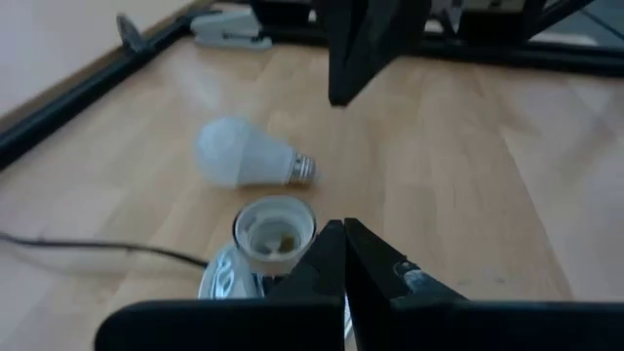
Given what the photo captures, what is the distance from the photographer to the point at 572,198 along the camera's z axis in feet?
0.88

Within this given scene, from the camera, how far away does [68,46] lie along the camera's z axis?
45.5cm

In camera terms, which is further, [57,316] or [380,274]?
[57,316]

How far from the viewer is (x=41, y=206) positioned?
9.29 inches

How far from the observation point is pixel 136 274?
0.20m

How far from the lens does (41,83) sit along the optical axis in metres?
0.37

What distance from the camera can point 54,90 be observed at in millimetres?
368

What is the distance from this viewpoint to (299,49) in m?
0.47

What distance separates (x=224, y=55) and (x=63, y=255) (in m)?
0.34

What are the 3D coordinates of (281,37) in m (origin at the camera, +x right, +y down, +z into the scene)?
(-0.051, -0.217, 0.485)

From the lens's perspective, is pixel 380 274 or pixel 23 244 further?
pixel 23 244

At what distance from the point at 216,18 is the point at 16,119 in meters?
0.28

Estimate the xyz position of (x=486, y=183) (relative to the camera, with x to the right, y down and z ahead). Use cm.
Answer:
(15.1, 0.5, 27.7)

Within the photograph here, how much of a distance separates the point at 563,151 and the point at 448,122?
0.11 metres

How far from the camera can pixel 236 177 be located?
24.9cm

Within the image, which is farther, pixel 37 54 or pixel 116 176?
pixel 37 54

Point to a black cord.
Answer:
(98, 245)

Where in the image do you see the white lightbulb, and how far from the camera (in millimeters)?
(239,155), 245 millimeters
